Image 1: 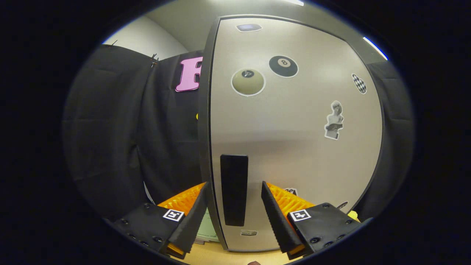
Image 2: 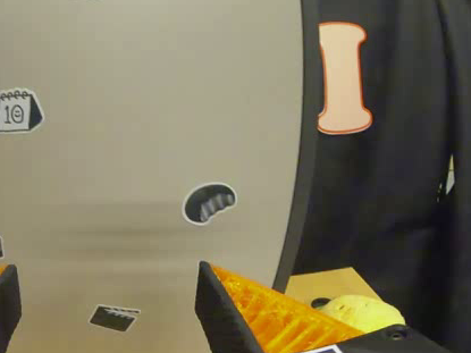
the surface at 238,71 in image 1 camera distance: 154 millimeters
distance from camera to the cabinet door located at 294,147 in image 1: 153 millimeters
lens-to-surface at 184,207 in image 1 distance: 78 millimeters
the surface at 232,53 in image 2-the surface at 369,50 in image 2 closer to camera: the surface at 232,53 in image 2
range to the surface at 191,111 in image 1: 473 millimeters
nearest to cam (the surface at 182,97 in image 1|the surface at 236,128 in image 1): the surface at 236,128 in image 1
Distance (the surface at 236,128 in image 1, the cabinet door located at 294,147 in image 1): 89 millimeters
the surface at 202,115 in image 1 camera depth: 159 millimeters
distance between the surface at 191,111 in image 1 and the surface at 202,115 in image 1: 356 millimeters
